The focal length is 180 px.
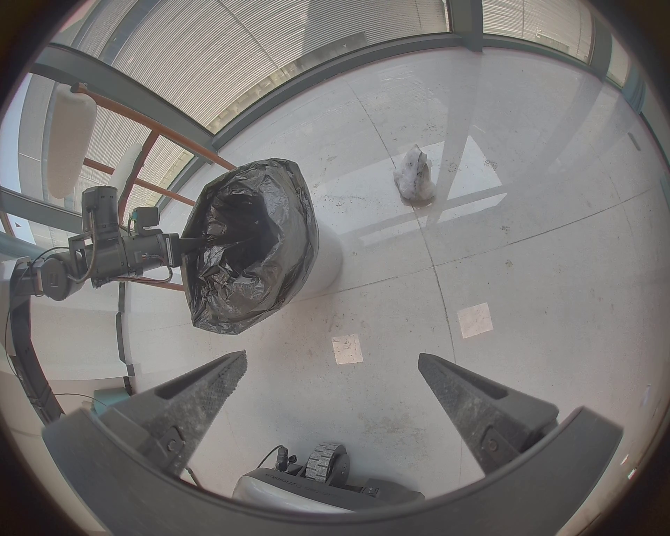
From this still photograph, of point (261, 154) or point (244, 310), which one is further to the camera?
point (261, 154)

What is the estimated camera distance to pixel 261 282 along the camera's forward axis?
22.0 centimetres

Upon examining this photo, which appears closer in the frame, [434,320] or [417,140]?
[434,320]

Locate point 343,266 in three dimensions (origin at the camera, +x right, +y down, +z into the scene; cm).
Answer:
(2.4, -0.6, 44.4)

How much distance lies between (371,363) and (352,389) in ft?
0.28

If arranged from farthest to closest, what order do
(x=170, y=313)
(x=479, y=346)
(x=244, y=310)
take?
(x=170, y=313) → (x=479, y=346) → (x=244, y=310)

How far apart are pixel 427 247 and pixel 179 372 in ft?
4.21

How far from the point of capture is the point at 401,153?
42.5 cm

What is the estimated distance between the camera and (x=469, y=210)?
343 millimetres

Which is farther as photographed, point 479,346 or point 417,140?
point 417,140

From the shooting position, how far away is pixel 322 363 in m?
0.43

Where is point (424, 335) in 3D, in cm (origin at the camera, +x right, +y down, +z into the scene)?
(19.4, 14.3, 34.9)

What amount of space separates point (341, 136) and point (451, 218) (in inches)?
16.68

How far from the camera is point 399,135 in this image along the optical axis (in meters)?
0.43

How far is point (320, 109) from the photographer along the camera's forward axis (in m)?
0.57

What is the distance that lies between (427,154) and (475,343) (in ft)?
1.55

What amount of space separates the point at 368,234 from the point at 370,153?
248 mm

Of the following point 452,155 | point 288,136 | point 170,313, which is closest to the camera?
point 452,155

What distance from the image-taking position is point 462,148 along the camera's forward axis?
36.0cm

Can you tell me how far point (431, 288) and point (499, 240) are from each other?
0.19 meters

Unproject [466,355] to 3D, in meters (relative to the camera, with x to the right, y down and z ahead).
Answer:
(0.280, 0.182, 0.306)

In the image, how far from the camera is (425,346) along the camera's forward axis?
34.4 cm

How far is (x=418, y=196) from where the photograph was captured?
1.221 feet
